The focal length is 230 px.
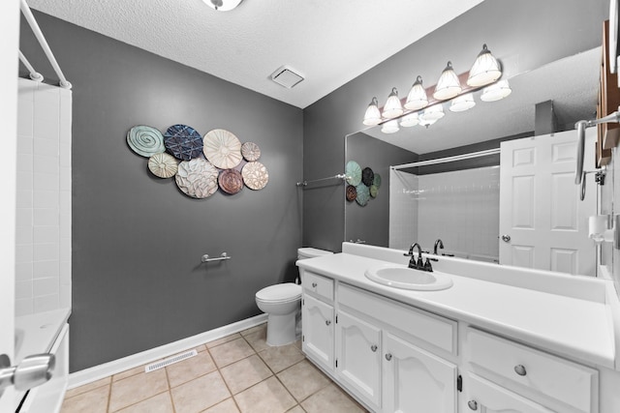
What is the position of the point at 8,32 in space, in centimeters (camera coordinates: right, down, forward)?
(-52, -30, 40)

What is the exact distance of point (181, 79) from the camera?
6.35ft

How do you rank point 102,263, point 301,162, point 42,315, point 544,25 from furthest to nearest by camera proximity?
point 301,162, point 102,263, point 42,315, point 544,25

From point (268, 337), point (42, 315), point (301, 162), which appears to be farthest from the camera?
point (301, 162)

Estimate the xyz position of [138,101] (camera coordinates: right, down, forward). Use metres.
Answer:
(-1.30, -0.80, 1.75)

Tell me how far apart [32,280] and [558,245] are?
2.86 meters

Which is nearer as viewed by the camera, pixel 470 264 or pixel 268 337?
pixel 470 264

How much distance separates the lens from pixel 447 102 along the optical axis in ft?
4.98

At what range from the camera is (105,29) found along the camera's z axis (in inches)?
62.6

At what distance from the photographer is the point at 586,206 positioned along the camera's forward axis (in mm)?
1016

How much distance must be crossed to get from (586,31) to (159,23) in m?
2.36

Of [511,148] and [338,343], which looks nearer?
[511,148]

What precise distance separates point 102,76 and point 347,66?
1.82m

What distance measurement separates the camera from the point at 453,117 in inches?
58.7

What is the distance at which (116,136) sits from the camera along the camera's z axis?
65.9 inches

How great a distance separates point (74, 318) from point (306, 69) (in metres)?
2.50

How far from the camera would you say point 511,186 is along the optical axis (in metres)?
1.22

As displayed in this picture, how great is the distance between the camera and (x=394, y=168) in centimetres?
180

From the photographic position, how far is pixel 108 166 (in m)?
1.65

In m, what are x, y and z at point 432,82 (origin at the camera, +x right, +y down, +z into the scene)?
(0.83, -0.84, 1.58)

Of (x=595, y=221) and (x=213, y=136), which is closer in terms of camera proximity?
(x=595, y=221)

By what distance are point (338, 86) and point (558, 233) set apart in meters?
1.95

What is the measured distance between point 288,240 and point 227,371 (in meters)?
1.27
